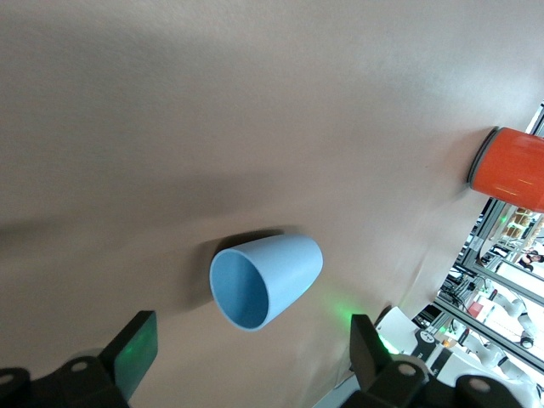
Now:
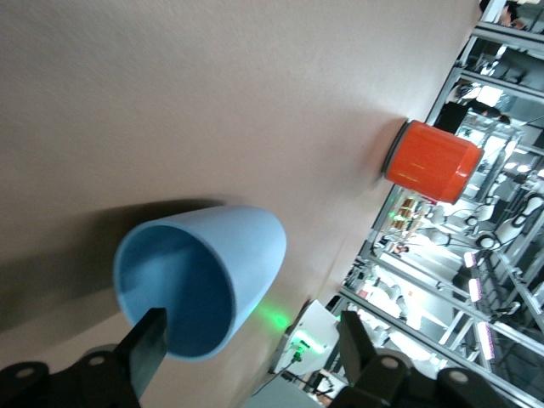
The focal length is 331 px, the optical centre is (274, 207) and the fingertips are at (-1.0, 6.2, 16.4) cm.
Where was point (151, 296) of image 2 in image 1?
[231, 291]
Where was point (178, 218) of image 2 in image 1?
[243, 247]
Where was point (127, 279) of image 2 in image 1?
[217, 282]
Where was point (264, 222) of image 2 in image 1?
[301, 247]
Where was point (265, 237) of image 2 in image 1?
[298, 259]
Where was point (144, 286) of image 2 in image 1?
[226, 286]
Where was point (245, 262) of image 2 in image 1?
[279, 276]
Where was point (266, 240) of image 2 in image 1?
[298, 261]
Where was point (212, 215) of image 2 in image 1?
[263, 244]
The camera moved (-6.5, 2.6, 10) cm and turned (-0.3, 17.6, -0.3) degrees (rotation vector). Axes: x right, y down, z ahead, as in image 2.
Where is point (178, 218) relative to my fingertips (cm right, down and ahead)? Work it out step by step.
In image 1: (243, 247)
Lens distortion: small
Without the rotation = (243, 247) rotated by (0.3, -17.6, 0.3) degrees = (134, 248)
Shift in x = 134 - 178 = -44 px
Pixels from centre = 134 - 274 = -140 px
Depth = (focal length * move right - pixels from centre * move ahead) / shift = (331 * (-6.5) - (-140) * 10) / (-44) = (-2151.5 - (-1400)) / (-44) = -751.5 / (-44) = 17.1 cm
Right of the camera = (x - centre x) * depth / focal length = (178 - 274) * 17.1 / 331 = -5.0 cm
Down from the camera = (y - centre y) * depth / focal length = (218 - 207) * 17.1 / 331 = 0.6 cm
From the fingertips = (right, down, depth) - fingertips = (-5.0, 0.6, 17.1) - (-1.0, 6.2, 16.4) = (-4.0, -5.6, 0.7) cm
Is that point where the fingertips would close? no
